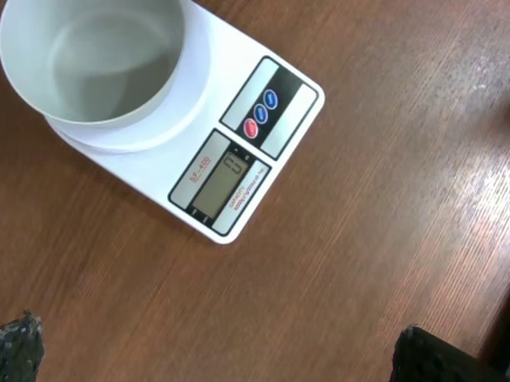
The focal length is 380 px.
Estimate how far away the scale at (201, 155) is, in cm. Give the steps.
Actual size ≈ 15.2 cm
Edges: (135, 189), (240, 31)
Size in pixels = sqrt((240 - 135)^2 + (189 - 31)^2) = 190 px
Depth = focal length * actual size / size in pixels = 380 * 15.2 / 190 = 30.4 cm
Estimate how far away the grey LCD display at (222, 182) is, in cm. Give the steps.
Actual size ≈ 5.1 cm
Edges: (202, 212), (239, 158)
Size in pixels = sqrt((239 - 202)^2 + (212 - 158)^2) = 65 px
Depth = focal length * actual size / size in pixels = 380 * 5.1 / 65 = 29.8 cm
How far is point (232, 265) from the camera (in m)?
0.309
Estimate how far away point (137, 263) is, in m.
0.309
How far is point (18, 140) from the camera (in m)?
0.320
